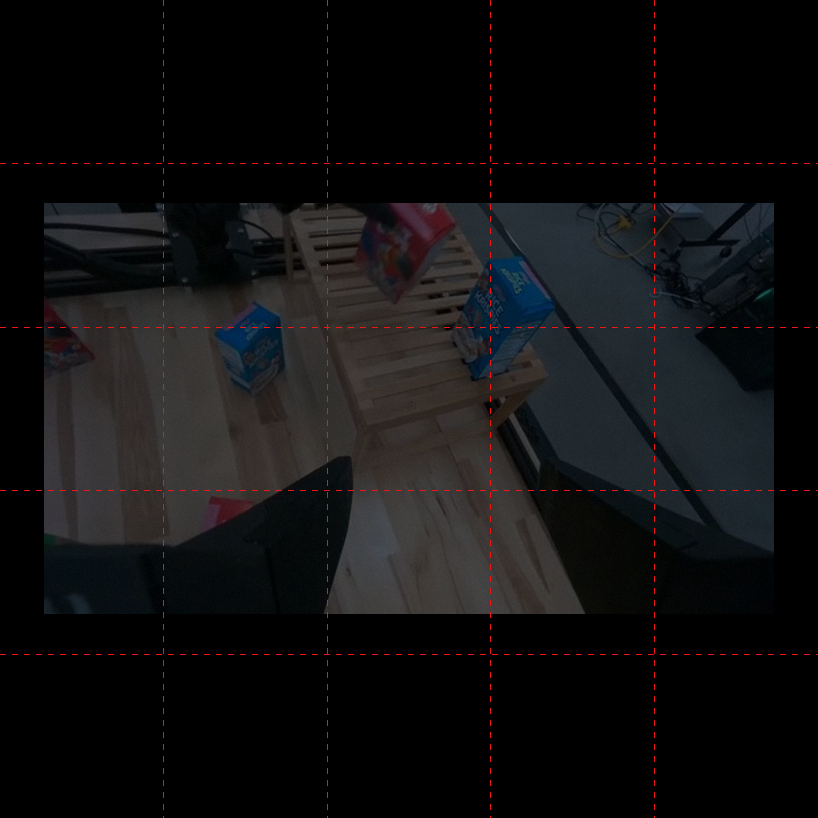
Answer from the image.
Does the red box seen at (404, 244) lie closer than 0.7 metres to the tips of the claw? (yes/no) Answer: Yes
